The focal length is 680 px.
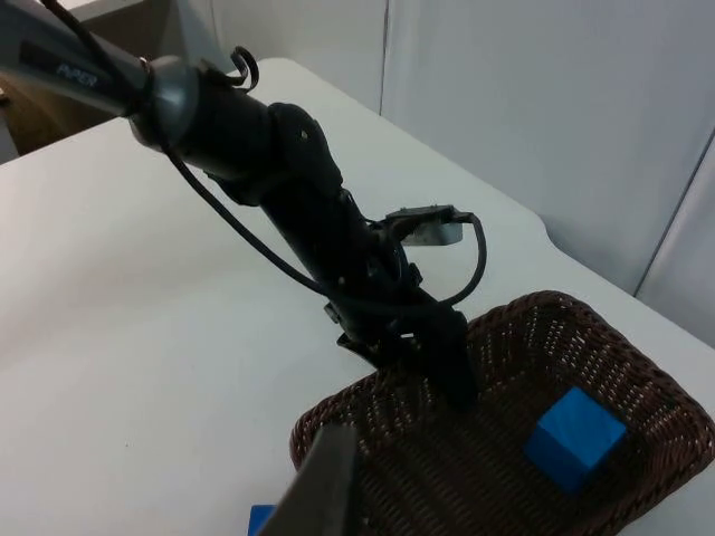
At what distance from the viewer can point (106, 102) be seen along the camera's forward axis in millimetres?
359

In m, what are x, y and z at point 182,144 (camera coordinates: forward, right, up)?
(0.385, -0.098, 0.080)

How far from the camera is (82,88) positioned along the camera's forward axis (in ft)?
1.129

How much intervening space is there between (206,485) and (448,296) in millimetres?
304

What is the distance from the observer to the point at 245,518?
533mm

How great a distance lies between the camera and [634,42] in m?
0.602

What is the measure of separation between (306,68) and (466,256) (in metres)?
0.418

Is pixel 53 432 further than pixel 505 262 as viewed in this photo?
No

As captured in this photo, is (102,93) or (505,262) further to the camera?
(505,262)

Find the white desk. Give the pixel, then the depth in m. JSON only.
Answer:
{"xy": [135, 336], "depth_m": 0.649}

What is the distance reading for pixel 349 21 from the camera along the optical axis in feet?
2.838

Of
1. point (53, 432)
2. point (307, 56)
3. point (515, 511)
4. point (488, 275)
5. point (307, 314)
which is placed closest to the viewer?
point (515, 511)

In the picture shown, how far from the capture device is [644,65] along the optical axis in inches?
23.90

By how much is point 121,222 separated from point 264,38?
1.402 ft

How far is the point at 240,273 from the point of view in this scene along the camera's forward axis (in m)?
0.712

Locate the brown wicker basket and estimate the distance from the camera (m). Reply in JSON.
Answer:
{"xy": [626, 370], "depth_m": 0.578}

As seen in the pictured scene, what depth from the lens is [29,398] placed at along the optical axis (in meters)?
0.598

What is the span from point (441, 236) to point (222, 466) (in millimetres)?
260

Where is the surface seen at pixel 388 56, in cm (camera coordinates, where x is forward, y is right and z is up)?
(84.4, 3.9, 28.5)
